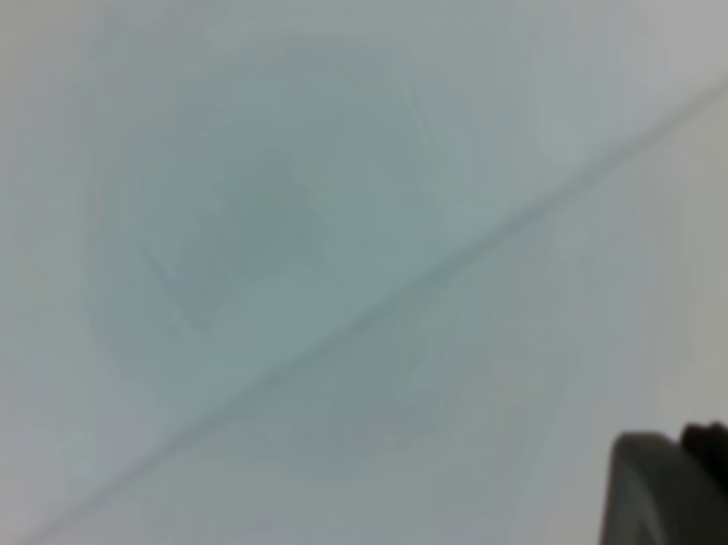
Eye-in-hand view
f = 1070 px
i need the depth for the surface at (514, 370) Maybe 60.7 centimeters.
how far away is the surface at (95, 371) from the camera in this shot 63.8 centimeters from the camera.
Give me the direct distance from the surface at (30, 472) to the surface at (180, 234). Around 17.6 centimeters.
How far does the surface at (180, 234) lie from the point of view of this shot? I'd say 62.5 centimeters.
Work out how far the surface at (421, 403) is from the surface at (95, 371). About 19.7 centimeters.
